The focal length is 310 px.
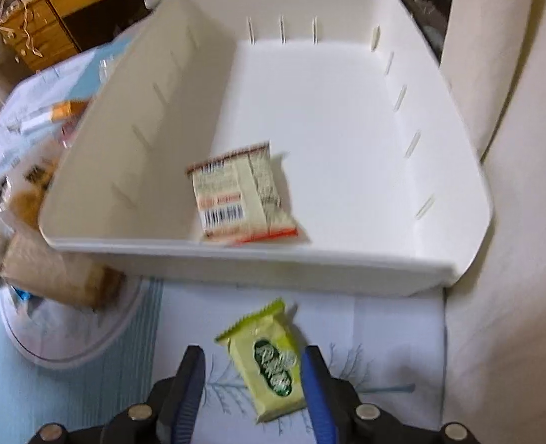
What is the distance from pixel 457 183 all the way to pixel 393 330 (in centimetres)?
10.6

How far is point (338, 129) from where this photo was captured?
0.868 ft

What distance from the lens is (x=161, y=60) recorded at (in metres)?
0.27

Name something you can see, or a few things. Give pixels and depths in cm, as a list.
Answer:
- round plate (72,330): 20.2 cm
- white bin (441,141): 17.2 cm
- yellow-green packet (269,363): 16.9 cm
- patterned cloth (376,330): 18.9 cm
- barcode (223,215): 21.4 cm

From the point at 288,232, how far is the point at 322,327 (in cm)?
7.0

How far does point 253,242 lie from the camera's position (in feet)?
0.70

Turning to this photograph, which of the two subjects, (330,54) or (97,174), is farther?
(330,54)

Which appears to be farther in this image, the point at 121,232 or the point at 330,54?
the point at 330,54

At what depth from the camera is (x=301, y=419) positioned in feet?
0.55

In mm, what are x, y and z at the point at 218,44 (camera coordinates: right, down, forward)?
(-61, -224, 331)

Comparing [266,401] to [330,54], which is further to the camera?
[330,54]

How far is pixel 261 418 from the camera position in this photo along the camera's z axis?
0.528 feet

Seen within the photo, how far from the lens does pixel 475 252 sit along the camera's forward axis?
0.425ft

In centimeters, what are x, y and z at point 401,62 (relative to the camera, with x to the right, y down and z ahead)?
(12.0, -15.3, 24.2)

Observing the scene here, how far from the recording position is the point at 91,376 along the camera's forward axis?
0.18 meters

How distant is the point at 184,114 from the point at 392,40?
224 millimetres

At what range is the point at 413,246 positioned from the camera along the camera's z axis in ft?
0.69

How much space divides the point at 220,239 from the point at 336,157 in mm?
119
